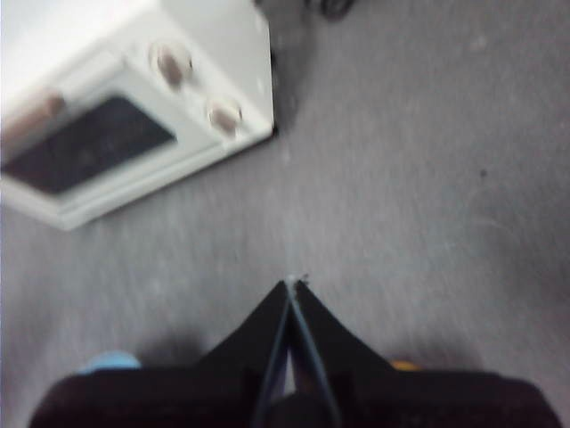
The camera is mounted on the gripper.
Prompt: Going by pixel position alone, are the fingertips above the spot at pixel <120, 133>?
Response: No.

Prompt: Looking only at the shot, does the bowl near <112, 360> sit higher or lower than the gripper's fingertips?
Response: In the shot, the bowl near <112, 360> appears lower than the gripper's fingertips.

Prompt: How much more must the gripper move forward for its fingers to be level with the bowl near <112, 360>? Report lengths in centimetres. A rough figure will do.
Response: 18 cm forward.

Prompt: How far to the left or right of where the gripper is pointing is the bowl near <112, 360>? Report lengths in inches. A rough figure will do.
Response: Close to 6 in to the left.

